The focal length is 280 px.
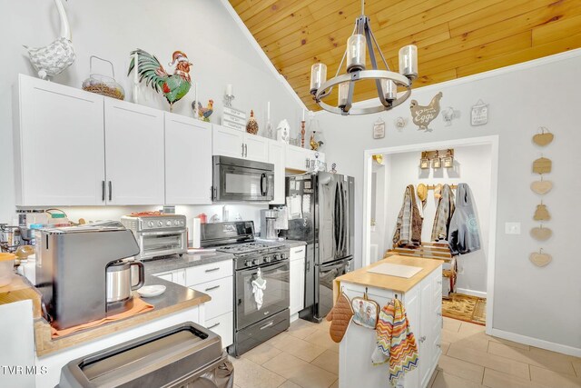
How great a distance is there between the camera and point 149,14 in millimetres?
2596

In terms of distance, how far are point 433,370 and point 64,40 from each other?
3.61 metres

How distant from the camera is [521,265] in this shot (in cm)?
283

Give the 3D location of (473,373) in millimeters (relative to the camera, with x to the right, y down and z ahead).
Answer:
(1524, 1490, 2320)

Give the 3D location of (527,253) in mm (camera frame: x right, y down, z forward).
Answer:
(2390, 603, 2805)

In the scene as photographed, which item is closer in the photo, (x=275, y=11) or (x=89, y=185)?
(x=89, y=185)

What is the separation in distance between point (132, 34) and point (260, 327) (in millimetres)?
2950

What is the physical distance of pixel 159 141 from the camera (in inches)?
92.0

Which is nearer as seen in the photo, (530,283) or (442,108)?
(530,283)

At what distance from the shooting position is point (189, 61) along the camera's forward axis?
2.85 m

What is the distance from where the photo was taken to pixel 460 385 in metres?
2.15

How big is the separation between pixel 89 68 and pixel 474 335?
14.4 feet

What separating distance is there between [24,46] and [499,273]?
457 cm

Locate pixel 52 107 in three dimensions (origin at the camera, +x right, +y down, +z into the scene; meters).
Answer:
(-1.52, -0.55, 1.78)

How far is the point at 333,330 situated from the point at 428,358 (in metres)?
0.87

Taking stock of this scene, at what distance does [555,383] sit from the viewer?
2.20m

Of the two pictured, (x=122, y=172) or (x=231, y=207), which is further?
(x=231, y=207)

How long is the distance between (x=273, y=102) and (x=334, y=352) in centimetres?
310

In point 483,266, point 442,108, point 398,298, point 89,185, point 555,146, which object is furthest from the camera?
point 483,266

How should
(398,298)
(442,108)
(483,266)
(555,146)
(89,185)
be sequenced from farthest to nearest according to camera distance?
1. (483,266)
2. (442,108)
3. (555,146)
4. (89,185)
5. (398,298)

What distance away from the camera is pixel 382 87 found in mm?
1824

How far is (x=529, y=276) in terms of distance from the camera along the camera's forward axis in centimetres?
279

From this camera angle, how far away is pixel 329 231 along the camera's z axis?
3.44 m
